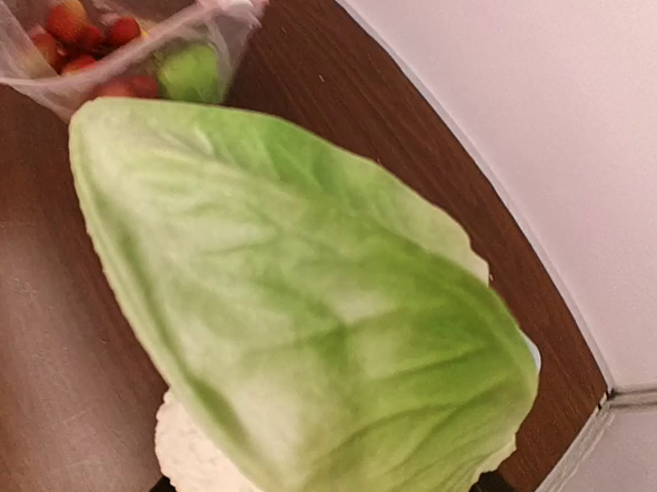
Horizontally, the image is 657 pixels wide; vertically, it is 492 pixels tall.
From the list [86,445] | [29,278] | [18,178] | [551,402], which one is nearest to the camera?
[86,445]

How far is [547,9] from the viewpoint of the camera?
12.84 inches

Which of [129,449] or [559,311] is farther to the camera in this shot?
[559,311]

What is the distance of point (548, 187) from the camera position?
443 mm

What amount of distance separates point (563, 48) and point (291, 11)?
40.1 centimetres

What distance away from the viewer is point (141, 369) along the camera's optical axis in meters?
0.304

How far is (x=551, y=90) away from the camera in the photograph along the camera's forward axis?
37.6 cm

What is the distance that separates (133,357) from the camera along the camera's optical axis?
0.305m

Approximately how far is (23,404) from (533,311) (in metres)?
0.590

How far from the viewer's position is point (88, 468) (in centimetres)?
25.5

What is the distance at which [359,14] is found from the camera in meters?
0.562

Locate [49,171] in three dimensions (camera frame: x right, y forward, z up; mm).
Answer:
(-311, 336, 82)

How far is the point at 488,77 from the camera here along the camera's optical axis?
44.3 centimetres

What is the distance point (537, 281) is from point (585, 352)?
138 mm

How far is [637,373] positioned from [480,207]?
361mm

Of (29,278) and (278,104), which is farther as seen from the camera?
(278,104)

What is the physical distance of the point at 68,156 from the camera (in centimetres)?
34.8

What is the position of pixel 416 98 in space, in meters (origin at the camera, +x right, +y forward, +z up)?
(0.127, 0.510, 0.215)

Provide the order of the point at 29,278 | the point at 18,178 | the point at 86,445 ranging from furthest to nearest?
the point at 18,178 > the point at 29,278 > the point at 86,445

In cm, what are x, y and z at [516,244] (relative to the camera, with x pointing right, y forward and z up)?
(25.4, 46.7, 0.1)

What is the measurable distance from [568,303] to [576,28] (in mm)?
370

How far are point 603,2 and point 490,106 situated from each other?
0.710 ft

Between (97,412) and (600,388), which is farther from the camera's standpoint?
(600,388)
